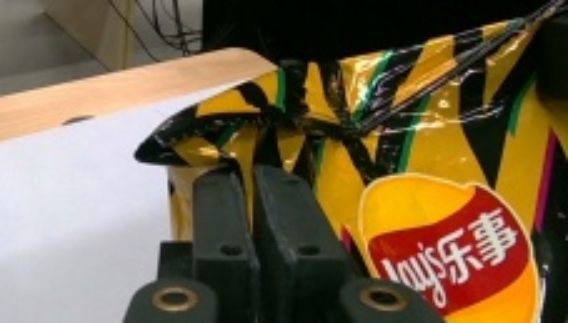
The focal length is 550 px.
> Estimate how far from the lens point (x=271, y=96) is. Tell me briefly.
Approximately 6.7 inches.
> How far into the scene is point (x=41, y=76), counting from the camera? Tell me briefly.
The camera is 63.9 inches from point (x=41, y=76).
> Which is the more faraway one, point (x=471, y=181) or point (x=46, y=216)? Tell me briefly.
Looks like point (x=46, y=216).
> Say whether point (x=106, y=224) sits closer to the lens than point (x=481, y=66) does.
No
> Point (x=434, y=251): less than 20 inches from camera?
Yes
